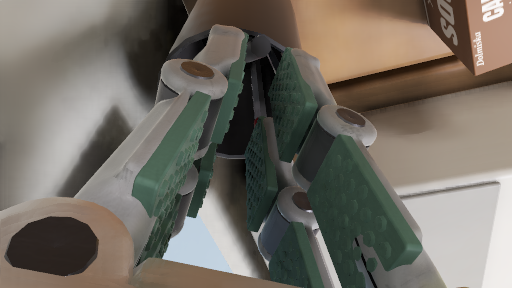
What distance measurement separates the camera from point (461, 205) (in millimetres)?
241

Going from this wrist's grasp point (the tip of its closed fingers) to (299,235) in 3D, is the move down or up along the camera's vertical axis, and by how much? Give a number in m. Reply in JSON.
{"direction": "down", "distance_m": 0.033}

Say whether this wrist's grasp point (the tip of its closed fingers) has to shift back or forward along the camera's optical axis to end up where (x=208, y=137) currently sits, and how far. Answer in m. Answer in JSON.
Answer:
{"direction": "back", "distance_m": 0.038}

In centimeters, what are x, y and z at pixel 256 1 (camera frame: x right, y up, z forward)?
(0.0, 7.9, 19.9)

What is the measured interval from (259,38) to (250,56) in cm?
1.4

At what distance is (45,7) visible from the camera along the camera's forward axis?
0.154m

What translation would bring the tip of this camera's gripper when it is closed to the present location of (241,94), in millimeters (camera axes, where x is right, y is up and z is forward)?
(-7, 28, 134)

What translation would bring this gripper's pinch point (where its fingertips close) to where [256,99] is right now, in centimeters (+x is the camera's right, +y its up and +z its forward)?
(0.4, 1.9, 9.5)

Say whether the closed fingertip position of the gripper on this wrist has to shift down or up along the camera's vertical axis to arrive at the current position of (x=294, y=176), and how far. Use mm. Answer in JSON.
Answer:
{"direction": "down", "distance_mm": 17}

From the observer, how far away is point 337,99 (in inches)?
12.33

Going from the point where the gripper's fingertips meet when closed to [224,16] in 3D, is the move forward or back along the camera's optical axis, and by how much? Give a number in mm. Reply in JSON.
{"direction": "forward", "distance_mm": 47}

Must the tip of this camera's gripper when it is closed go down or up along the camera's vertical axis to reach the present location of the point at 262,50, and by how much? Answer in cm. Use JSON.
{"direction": "up", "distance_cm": 3.1}

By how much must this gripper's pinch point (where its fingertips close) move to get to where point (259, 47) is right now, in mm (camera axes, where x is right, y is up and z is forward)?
(5, 32, 21)

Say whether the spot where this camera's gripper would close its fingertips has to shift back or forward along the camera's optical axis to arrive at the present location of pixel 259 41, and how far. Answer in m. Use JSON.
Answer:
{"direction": "forward", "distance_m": 0.021}

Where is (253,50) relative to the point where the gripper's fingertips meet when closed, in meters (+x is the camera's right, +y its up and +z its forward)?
(0.003, 0.030, 0.021)

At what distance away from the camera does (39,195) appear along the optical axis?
131 mm

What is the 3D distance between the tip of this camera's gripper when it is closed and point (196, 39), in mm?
60

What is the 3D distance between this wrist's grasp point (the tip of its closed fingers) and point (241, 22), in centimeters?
6.3
